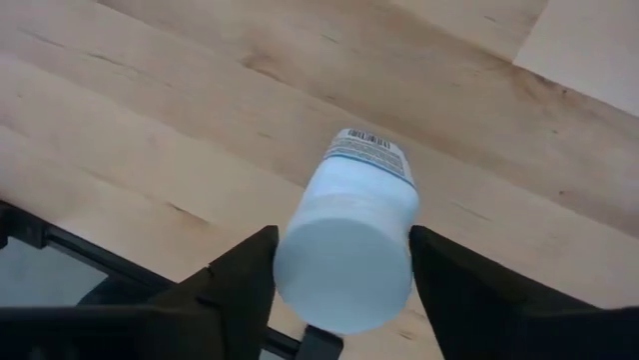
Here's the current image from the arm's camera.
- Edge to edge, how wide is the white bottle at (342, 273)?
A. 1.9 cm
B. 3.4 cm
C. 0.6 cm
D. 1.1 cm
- B.
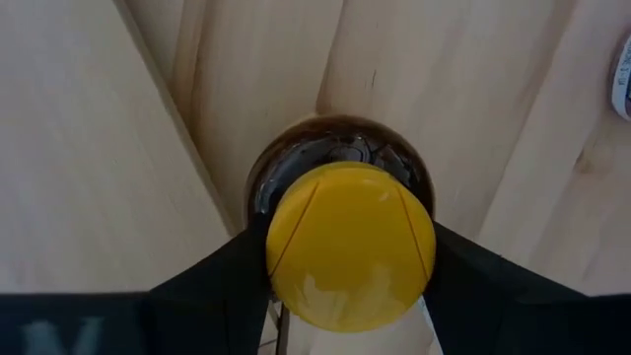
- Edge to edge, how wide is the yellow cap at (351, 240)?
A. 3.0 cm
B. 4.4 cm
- B.
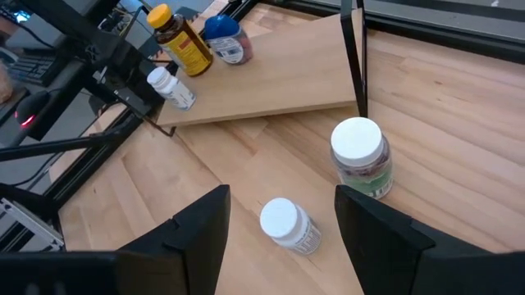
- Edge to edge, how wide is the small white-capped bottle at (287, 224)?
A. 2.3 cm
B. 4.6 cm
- B.
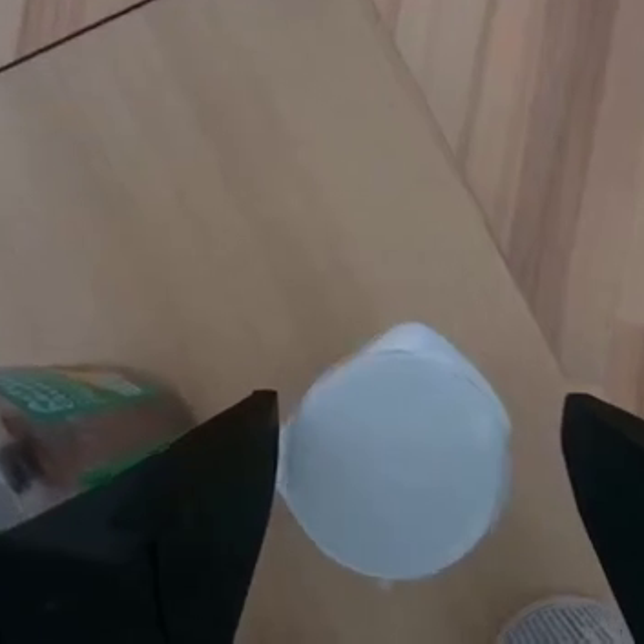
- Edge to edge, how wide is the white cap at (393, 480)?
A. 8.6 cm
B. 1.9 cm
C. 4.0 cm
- C.
